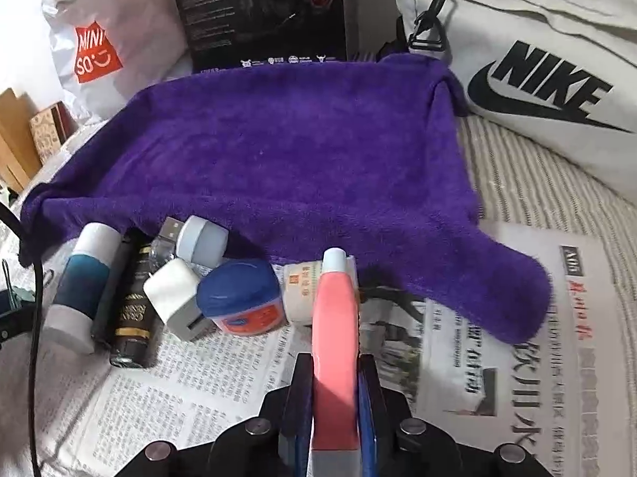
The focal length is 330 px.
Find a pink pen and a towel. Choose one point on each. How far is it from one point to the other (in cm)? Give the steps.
Pink pen: pixel (335, 444), depth: about 9.6 cm
Towel: pixel (303, 159), depth: about 21.9 cm
Gap across the image: about 14.2 cm
Depth gap = 21.9 - 9.6 = 12.3 cm
Distance = sqrt(gap across the image^2 + depth gap^2) = sqrt(14.2^2 + 12.3^2) = 18.8 cm
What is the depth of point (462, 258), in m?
0.129
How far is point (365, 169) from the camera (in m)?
0.207
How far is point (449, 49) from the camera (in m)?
0.212
